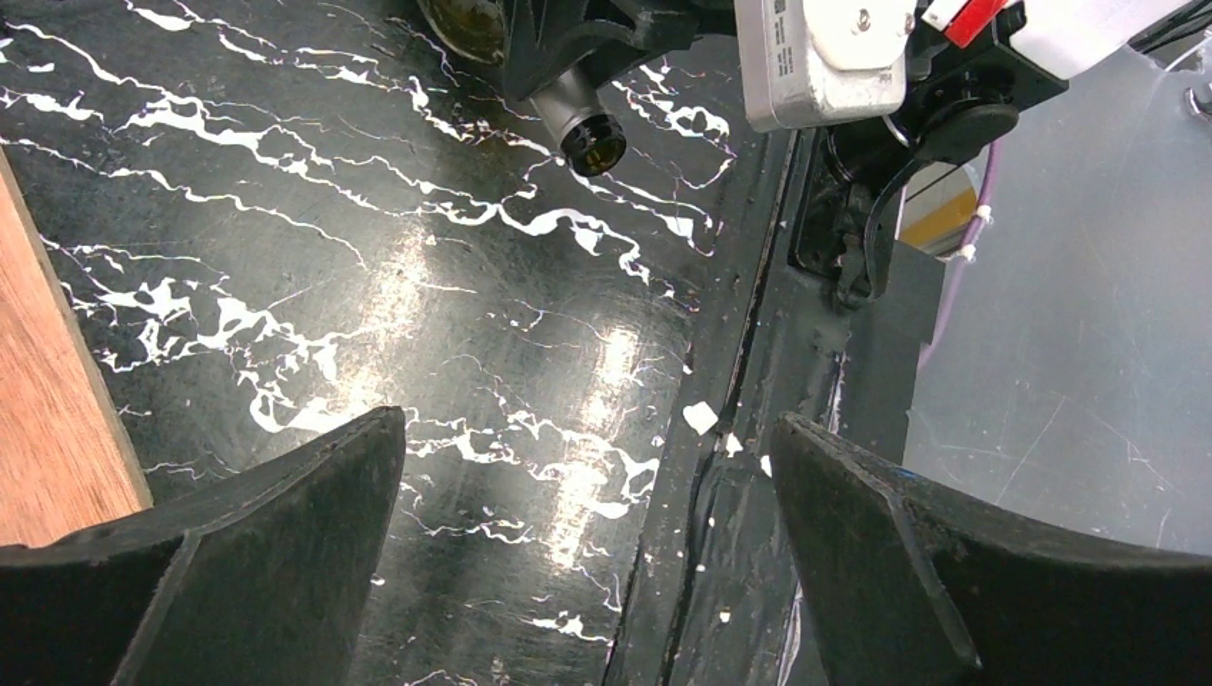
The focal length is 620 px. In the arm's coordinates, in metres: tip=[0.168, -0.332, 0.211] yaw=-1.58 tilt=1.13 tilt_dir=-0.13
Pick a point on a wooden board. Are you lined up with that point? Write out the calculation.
Wooden board: at (73, 485)
Going straight down, the gripper lands at: (498, 464)
Gap right in the picture ≈ -0.190 m
Gap up in the picture ≈ -0.013 m
Picture right, in the arm's axes = (cos(yaw), sin(yaw)) = (cos(-1.58), sin(-1.58)) = (-0.009, -1.000)
Picture up, in the arm's axes = (-sin(yaw), cos(yaw)) = (1.000, -0.009)
Move = gap right · picture right + gap up · picture up = -0.190 · (-0.009, -1.000) + (-0.013) · (1.000, -0.009) = (-0.011, 0.190) m
Target = tip + move = (0.168, -0.332) + (-0.011, 0.190) = (0.157, -0.142) m
Distance to move = √((-0.011)² + 0.190²) = 0.190 m
Lined up (within 0.02 m)? 0.190 ≥ 0.02, so no
